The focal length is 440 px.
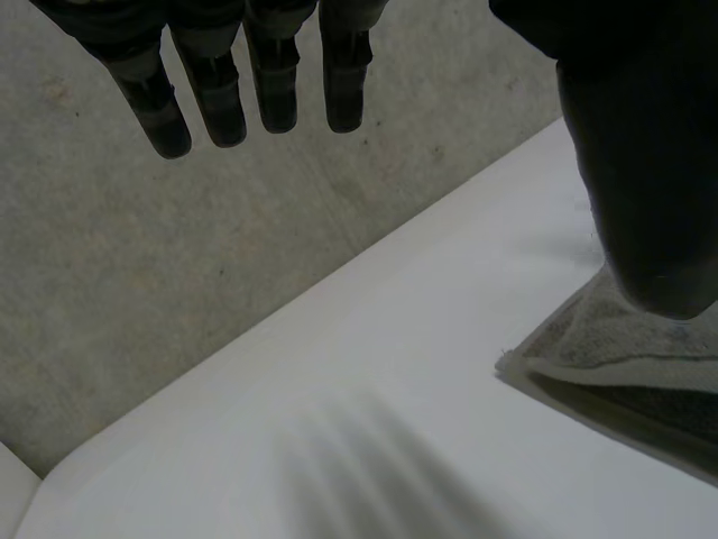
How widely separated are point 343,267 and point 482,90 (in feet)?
1.36

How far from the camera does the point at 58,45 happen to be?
55.1 cm

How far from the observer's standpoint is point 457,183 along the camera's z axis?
0.80 metres

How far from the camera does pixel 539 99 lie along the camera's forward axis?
2.774 feet

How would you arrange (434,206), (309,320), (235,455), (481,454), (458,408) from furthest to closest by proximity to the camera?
1. (434,206)
2. (309,320)
3. (235,455)
4. (458,408)
5. (481,454)

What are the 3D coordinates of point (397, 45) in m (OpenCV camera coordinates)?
(0.062, -0.375, 0.722)

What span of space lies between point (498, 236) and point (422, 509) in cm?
36.1

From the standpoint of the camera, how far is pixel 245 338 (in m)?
0.66

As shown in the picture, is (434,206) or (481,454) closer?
(481,454)

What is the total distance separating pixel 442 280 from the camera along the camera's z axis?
503 mm

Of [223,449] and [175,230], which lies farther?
[175,230]

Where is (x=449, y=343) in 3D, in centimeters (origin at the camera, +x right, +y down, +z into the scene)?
(7.8, 6.1, 38.8)

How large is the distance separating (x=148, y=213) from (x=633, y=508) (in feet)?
2.05

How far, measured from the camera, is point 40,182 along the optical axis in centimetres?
56.4

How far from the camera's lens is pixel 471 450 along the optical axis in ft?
0.89

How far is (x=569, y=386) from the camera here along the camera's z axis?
0.27m

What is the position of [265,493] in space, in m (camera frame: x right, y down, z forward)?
(-0.073, 0.169, 0.335)

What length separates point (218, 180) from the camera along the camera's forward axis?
646 millimetres

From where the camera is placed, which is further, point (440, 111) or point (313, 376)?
point (440, 111)

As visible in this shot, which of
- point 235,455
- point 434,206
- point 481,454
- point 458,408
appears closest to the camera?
point 481,454

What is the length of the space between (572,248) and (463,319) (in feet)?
0.43

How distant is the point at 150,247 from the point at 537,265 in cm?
51.1

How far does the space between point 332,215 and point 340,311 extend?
0.21 m
